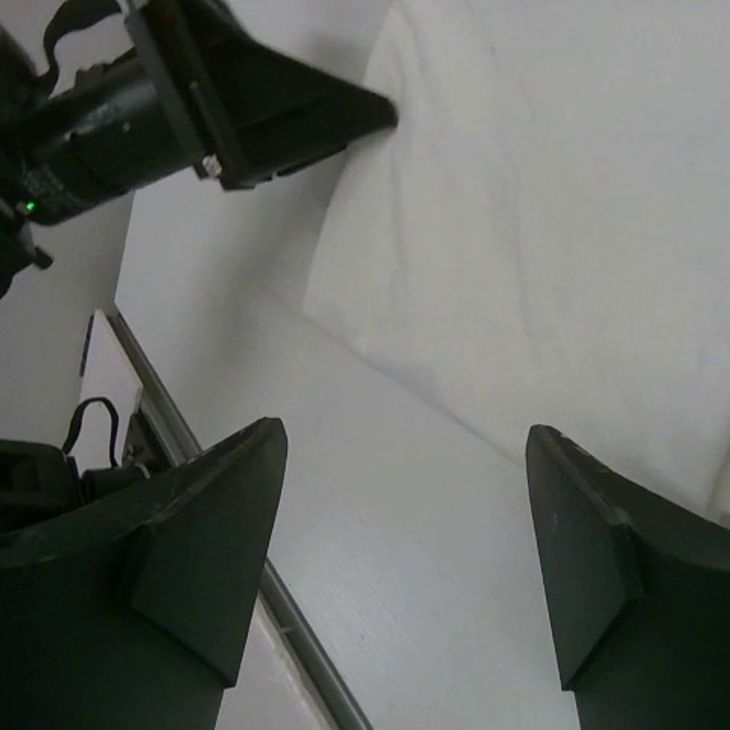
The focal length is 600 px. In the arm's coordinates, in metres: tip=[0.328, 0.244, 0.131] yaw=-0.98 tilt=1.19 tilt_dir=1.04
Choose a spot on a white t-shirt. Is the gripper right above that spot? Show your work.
White t-shirt: pixel (580, 198)
Spot straight below the gripper: (632, 440)
Offset right in the image ~ -0.017 m
Offset up in the image ~ 0.100 m
Image right, in the arm's axes = (cos(yaw), sin(yaw)) = (cos(-0.98), sin(-0.98)) = (0.557, -0.830)
Image up, in the arm's axes = (-sin(yaw), cos(yaw)) = (0.830, 0.557)
Move = offset right * image right + offset up * image up = -0.017 * (0.557, -0.830) + 0.100 * (0.830, 0.557) = (0.074, 0.070) m
Goal = tip + move = (0.328, 0.244) + (0.074, 0.070) = (0.402, 0.314) m
Length of the move = sqrt(0.074**2 + 0.070**2) = 0.102 m
Lined up (within 0.02 m)? 0.102 >= 0.02, so no
